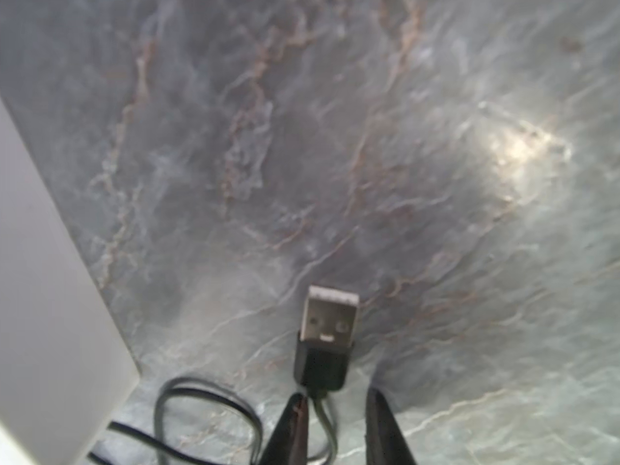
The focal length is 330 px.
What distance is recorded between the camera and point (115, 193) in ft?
0.25

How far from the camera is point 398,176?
6.1 cm

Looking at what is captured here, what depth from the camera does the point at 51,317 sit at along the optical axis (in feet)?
0.26

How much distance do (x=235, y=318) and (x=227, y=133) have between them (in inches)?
1.81

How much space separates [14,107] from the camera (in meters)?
0.07

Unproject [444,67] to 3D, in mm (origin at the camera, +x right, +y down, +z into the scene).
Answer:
(22, -25, 51)

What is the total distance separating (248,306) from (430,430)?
0.06m

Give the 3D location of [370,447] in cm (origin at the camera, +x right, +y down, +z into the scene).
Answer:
(1.6, 5.3, 8.7)

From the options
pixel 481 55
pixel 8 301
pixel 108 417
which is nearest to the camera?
pixel 481 55

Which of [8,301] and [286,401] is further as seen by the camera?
[286,401]

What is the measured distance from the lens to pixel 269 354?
93 mm

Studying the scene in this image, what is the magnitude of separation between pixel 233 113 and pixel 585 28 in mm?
57

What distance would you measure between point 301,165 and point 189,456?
0.388ft

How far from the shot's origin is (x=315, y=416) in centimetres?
10.3

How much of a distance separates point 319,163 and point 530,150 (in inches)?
1.46

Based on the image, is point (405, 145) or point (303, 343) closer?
point (405, 145)

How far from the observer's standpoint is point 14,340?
0.237ft

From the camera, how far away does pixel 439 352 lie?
80mm

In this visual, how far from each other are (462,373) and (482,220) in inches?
1.66

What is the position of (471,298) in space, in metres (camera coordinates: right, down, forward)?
(0.036, 0.014, 0.071)

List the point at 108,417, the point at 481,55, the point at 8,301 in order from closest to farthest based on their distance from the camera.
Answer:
the point at 481,55 < the point at 8,301 < the point at 108,417

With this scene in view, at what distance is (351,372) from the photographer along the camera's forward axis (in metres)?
0.09
